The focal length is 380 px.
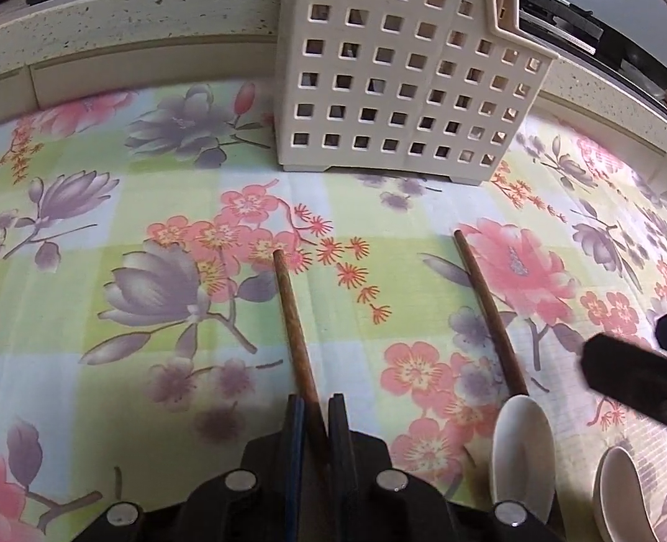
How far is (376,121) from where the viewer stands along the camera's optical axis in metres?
0.195

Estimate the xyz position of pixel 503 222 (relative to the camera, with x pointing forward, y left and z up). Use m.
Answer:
(0.225, -0.108, 0.033)

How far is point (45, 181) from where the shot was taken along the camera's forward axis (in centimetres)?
18.5

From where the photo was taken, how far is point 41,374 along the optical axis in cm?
11.6

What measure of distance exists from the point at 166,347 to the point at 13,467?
8.1 centimetres

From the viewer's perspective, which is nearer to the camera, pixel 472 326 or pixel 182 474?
pixel 182 474

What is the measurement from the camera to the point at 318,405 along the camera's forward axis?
129 mm

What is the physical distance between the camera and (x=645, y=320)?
201mm

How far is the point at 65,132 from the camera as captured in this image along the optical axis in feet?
0.720

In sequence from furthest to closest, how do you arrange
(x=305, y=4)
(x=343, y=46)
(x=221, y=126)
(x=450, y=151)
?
(x=221, y=126) > (x=450, y=151) > (x=343, y=46) > (x=305, y=4)

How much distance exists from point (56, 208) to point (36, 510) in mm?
157

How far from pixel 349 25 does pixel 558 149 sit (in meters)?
0.284

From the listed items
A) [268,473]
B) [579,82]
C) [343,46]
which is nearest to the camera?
[268,473]

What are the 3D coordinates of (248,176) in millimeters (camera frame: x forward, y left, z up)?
(208, 47, 54)

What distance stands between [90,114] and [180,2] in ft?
0.363

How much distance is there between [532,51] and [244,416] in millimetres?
224

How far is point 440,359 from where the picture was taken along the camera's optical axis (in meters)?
0.153

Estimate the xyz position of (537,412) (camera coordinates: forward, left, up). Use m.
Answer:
(0.118, -0.075, -0.049)

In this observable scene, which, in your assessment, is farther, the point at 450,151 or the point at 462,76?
the point at 450,151

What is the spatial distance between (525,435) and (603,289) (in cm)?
15.2

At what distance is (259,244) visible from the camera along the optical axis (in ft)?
0.578

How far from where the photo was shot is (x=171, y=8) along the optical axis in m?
0.187

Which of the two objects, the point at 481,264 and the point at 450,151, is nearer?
the point at 481,264
